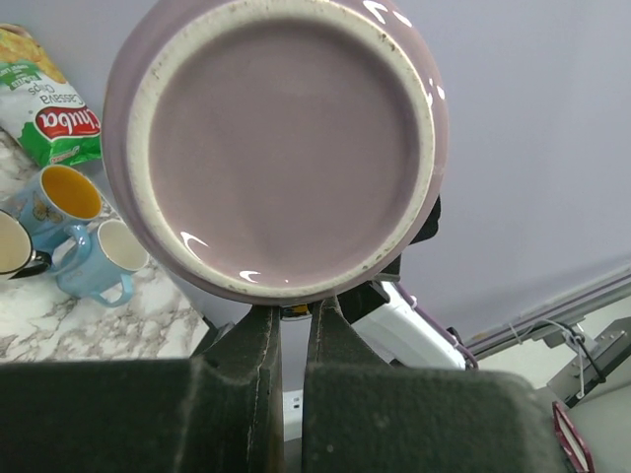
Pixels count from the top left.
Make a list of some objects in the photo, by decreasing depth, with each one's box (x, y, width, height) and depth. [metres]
1. green chip bag: [0, 24, 101, 143], 0.581 m
2. light blue mug: [52, 220, 97, 87], 0.550 m
3. light blue mug: [1, 165, 101, 89], 0.541 m

